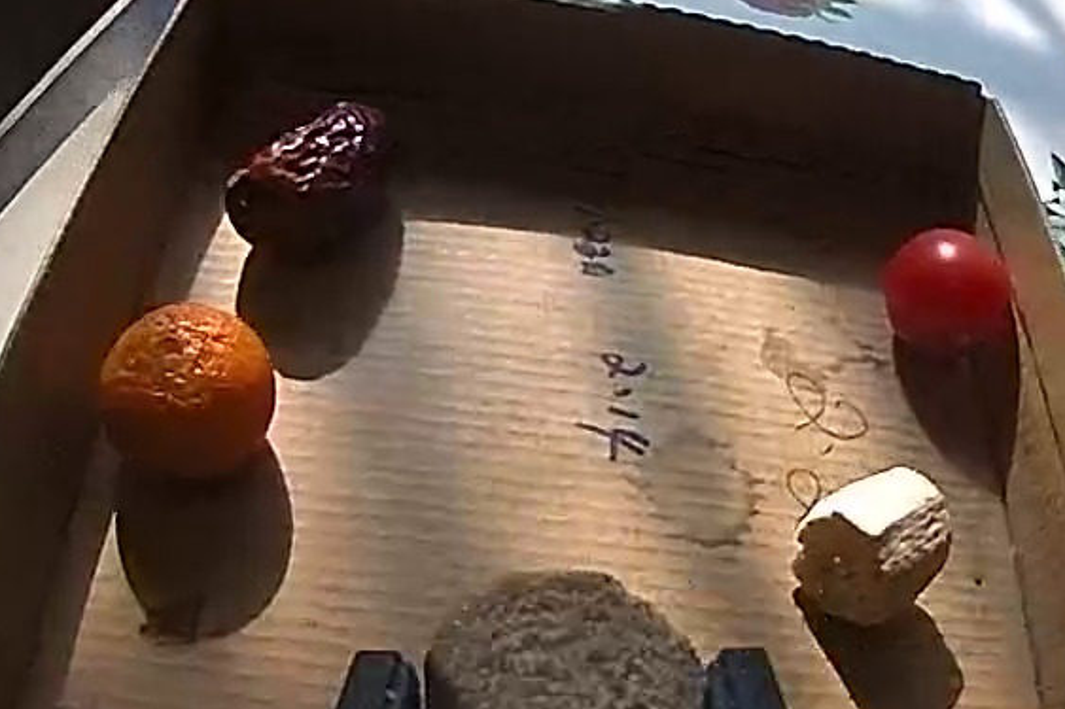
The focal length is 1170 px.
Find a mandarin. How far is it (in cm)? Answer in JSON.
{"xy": [188, 390], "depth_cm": 19.8}
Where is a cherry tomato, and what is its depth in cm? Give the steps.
Pixel: (946, 288)
Opposite edges: (934, 230), (961, 348)
Span in the image = √((961 - 934)² + (348 - 230)²) = 121 px
Physical span ≈ 2.8 cm
Depth = focal length · physical span / span in the image = 1170 · 2.8 / 121 = 27.1 cm
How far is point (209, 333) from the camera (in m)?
0.20
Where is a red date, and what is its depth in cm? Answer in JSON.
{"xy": [311, 174], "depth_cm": 23.7}
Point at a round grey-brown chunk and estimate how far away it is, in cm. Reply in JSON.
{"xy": [562, 702], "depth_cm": 10.9}
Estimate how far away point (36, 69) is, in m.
1.48
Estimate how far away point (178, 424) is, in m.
0.20
